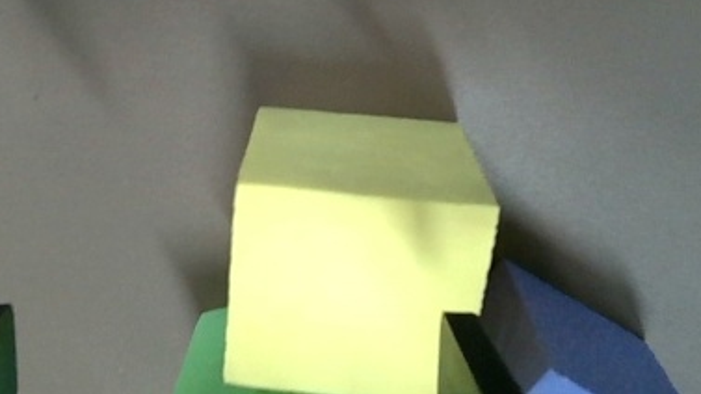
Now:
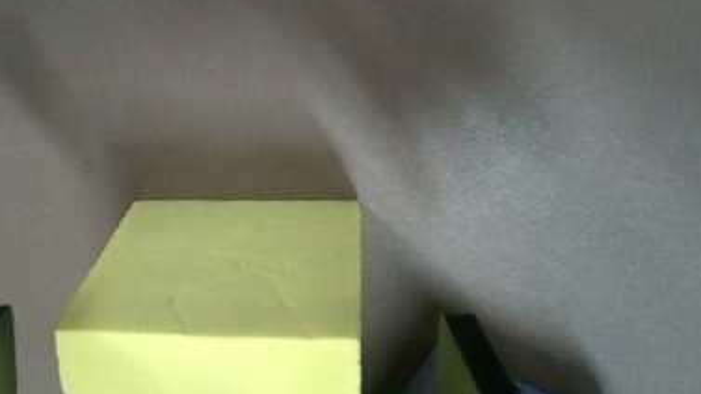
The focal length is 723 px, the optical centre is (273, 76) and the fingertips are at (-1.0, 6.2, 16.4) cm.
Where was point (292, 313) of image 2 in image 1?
[436, 187]
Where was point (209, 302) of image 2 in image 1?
[362, 175]
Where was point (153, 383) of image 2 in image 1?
[316, 235]
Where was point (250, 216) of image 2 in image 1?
[369, 124]
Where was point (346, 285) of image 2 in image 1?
[472, 173]
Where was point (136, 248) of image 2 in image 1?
[280, 137]
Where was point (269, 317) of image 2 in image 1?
[418, 188]
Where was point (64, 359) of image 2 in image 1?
[241, 209]
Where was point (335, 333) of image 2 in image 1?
[477, 202]
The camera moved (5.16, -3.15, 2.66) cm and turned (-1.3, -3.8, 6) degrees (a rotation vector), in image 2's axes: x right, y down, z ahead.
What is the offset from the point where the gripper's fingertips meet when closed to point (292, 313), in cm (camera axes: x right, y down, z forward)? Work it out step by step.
Same point in image 1: (436, 187)
Lens distortion: small
With the camera's turn undone = (436, 187) rotated by (1.3, 3.8, -6) degrees = (497, 152)
Parallax in x = 497 - 292 = 205 px
Pixels from centre = 497 - 273 = 224 px
Depth = (focal length * move right - pixels from centre * move ahead) / parallax = (723 * 5.16 - 224 * 2.66) / 205 = (3730.68 - 595.84) / 205 = 3134.84 / 205 = 15.3 cm
Right of the camera = (x - centre x) * depth / focal length = (292 - 273) * 15.3 / 723 = 0.4 cm
Down from the camera = (y - centre y) * depth / focal length = (313 - 76) * 15.3 / 723 = 5.0 cm
From the fingertips = (right, down, depth) - fingertips = (0.4, 5.0, 15.3) - (-1.0, 6.2, 16.4) = (1.4, -1.2, -1.1) cm
If I closed now, would that point be between the fingertips? maybe
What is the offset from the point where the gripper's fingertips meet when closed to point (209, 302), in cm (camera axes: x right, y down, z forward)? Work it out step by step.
Same point in image 1: (362, 175)
Lens distortion: small
With the camera's turn undone = (362, 175) rotated by (1.3, 3.8, -6) degrees = (420, 147)
Parallax in x = 420 - 209 = 211 px
Pixels from centre = 420 - 273 = 147 px
Depth = (focal length * move right - pixels from centre * move ahead) / parallax = (723 * 5.16 - 147 * 2.66) / 211 = (3730.68 - 391.02) / 211 = 3339.66 / 211 = 15.8 cm
Right of the camera = (x - centre x) * depth / focal length = (209 - 273) * 15.8 / 723 = -1.4 cm
Down from the camera = (y - centre y) * depth / focal length = (302 - 76) * 15.8 / 723 = 4.9 cm
From the fingertips = (right, down, depth) - fingertips = (-1.4, 4.9, 15.8) - (-1.0, 6.2, 16.4) = (-0.4, -1.3, -0.6) cm
If I closed now, would that point be between the fingertips? maybe
